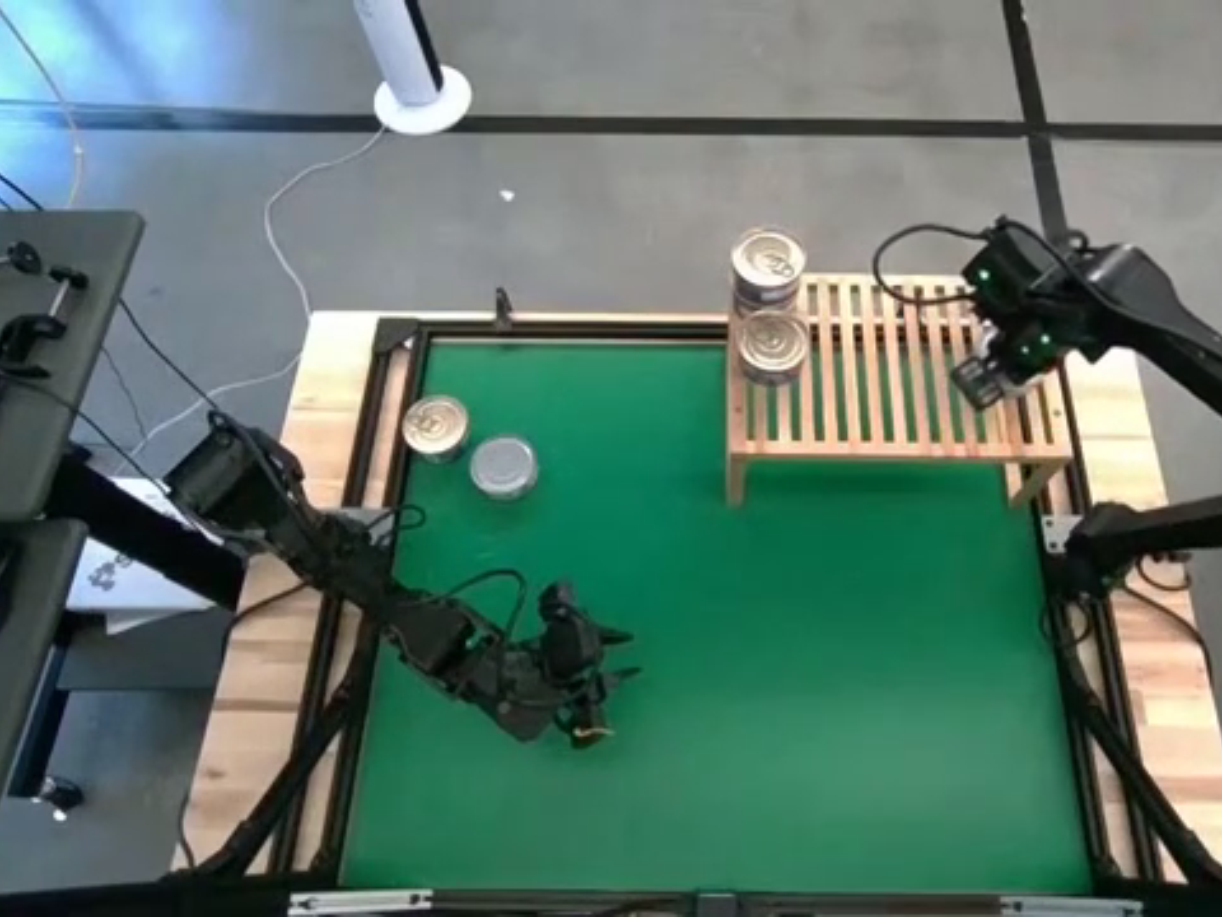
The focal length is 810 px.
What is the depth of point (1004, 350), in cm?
87.1
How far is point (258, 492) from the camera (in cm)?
70.5
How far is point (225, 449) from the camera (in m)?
0.67
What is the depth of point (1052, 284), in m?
0.73
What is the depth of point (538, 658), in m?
0.86
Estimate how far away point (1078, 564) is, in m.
0.93
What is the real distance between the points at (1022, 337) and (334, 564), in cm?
68.8
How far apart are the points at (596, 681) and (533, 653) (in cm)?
8.0
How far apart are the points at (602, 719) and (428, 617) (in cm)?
21.5
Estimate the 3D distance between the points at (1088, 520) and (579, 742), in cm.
62.2
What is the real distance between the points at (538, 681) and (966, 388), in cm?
53.0
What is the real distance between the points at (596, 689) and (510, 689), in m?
0.15
